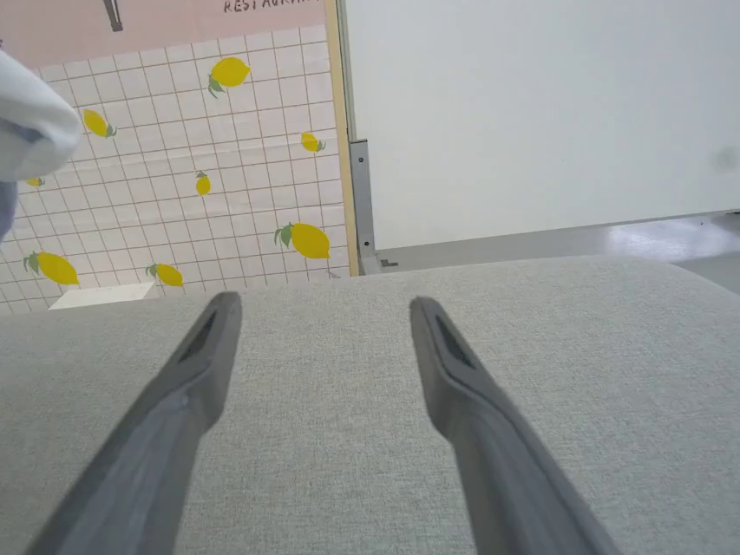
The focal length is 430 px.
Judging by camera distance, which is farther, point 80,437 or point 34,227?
point 34,227

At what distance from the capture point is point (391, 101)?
3.251 ft

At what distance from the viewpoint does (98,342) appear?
34.3cm

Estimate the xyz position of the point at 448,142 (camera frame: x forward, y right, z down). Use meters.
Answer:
(1.051, 0.185, -0.323)

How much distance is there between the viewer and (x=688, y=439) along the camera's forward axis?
24.8 cm

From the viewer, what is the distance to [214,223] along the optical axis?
2.910ft

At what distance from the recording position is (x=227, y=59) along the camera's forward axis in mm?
742

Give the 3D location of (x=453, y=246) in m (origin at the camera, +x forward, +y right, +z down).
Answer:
(1.199, 0.222, -0.083)

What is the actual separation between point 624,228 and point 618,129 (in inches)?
11.80

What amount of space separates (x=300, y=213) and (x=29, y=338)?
0.601 m

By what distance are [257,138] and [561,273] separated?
620 millimetres

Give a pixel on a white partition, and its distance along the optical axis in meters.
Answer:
[579, 88], 1.029 meters

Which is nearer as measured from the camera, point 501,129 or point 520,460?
point 520,460

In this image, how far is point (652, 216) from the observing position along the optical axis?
1.207 m

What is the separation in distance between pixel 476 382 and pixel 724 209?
1.471m

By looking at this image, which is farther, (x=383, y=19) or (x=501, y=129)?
(x=501, y=129)

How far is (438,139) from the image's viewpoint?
1.044 m

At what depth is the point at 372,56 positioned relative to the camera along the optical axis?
0.941 meters

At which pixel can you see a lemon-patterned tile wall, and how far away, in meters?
(172,173), 0.826 meters
